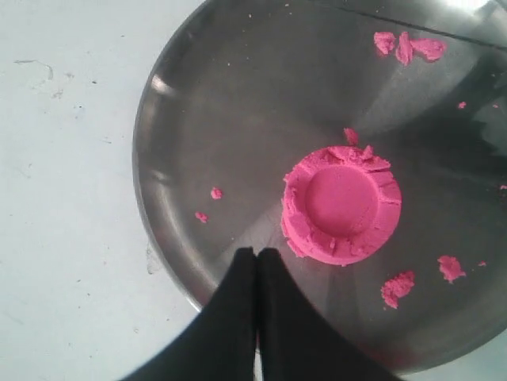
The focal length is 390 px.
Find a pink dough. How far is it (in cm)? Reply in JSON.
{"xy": [342, 194], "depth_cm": 21.1}
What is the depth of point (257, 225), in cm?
23.9
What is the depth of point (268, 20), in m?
0.27
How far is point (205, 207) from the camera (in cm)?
24.5
